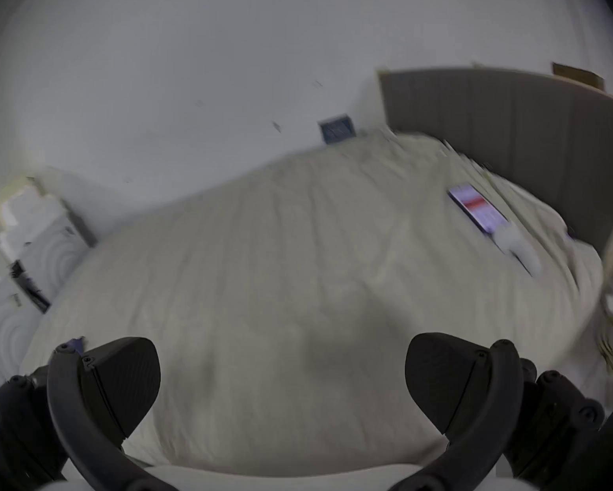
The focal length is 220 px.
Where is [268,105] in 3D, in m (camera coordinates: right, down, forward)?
(-0.181, -0.715, 0.985)

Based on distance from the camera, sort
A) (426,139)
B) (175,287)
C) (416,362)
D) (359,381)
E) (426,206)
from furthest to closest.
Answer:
1. (426,139)
2. (175,287)
3. (426,206)
4. (359,381)
5. (416,362)

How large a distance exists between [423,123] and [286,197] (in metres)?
0.60

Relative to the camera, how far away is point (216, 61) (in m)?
0.80

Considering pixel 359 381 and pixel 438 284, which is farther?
pixel 438 284

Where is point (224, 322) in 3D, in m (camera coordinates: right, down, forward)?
(-0.157, 0.152, 0.405)

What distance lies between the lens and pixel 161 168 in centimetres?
106.7

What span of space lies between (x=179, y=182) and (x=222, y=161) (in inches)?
11.65

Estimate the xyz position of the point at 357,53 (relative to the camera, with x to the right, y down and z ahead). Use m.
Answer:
(0.295, -0.984, 0.866)

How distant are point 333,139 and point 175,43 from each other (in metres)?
1.02

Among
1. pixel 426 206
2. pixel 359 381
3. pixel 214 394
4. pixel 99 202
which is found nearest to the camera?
pixel 359 381

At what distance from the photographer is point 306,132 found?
110.3 centimetres

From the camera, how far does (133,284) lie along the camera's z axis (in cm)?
57.3

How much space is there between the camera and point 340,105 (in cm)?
103.6

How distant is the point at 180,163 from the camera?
1.08 meters

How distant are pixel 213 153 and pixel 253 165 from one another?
0.770ft

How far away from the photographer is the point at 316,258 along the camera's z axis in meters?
0.47

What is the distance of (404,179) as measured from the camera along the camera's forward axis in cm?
59.0

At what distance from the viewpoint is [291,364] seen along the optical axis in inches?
12.40

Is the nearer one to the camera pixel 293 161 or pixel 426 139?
pixel 426 139

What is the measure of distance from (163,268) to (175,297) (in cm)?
16.9

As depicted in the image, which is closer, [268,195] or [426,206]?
[426,206]

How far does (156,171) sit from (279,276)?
113.6 centimetres
